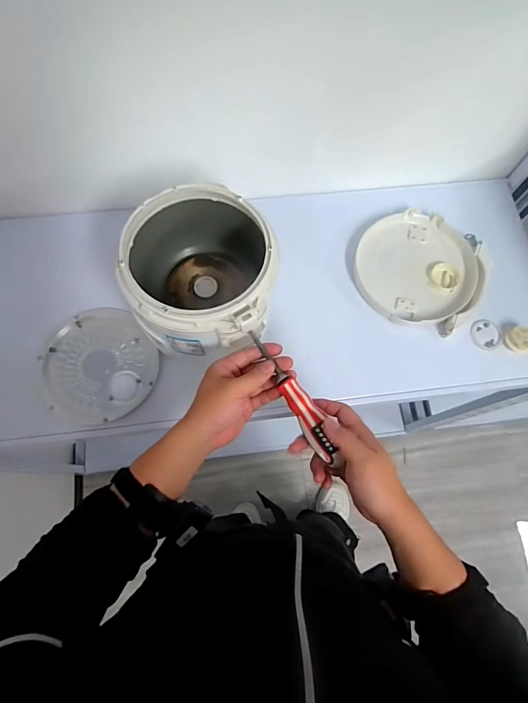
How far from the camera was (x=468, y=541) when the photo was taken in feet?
4.937

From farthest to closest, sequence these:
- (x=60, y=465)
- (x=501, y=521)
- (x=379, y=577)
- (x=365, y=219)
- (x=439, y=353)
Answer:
(x=501, y=521) → (x=60, y=465) → (x=365, y=219) → (x=439, y=353) → (x=379, y=577)

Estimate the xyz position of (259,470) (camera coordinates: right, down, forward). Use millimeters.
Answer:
(-16, 455, 1550)

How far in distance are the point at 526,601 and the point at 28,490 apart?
168.1 centimetres

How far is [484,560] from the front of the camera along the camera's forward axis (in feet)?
4.848

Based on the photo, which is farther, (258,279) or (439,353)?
(439,353)

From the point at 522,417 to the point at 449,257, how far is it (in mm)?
1134

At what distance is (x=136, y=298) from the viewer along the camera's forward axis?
47.8 centimetres

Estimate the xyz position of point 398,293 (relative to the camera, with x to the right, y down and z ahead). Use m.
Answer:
(0.230, -0.099, 0.696)

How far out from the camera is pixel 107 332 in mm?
664

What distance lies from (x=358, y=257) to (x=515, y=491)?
134.8 cm

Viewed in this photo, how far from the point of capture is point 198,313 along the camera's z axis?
0.476 meters

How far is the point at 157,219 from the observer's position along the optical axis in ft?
1.806

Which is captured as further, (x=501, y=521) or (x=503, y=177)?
(x=501, y=521)

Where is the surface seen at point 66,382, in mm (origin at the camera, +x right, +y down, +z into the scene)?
(-305, 48, 627)

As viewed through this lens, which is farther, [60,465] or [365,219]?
[60,465]

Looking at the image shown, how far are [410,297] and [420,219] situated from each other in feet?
0.532

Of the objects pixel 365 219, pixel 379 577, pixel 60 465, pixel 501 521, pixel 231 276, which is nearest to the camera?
pixel 379 577

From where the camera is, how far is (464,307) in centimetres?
67.7

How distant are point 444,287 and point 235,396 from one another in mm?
461

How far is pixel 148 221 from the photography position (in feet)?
1.752

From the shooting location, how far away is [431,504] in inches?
60.24

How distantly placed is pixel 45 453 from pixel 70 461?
0.134m
